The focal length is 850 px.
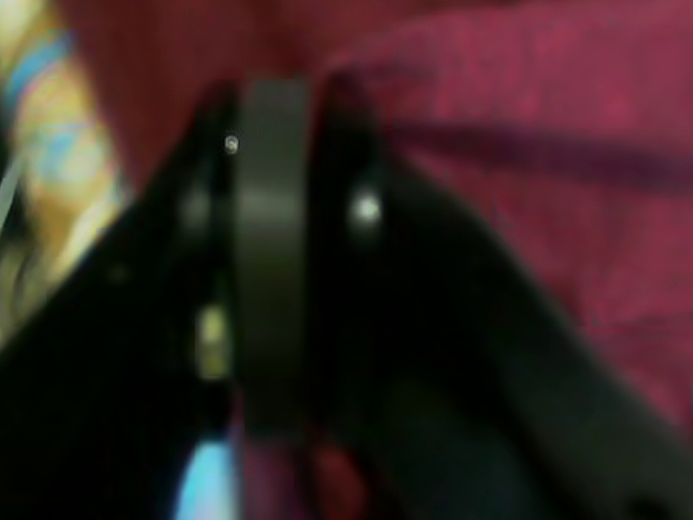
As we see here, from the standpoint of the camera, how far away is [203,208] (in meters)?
0.092

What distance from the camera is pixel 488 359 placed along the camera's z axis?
7.0 cm

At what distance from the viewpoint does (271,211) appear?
0.093 metres

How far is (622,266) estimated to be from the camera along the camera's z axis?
169 millimetres

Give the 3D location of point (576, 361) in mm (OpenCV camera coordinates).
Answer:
(18, 8, 71)

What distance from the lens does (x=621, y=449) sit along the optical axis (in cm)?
6.2

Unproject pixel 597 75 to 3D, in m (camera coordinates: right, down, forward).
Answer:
(0.048, -0.036, 0.164)

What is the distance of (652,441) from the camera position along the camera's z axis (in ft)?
0.208

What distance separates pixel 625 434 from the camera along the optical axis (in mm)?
64

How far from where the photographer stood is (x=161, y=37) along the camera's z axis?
0.188 metres

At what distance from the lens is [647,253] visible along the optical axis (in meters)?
0.169

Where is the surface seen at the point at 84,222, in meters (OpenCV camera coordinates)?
(-0.060, -0.009, 0.190)
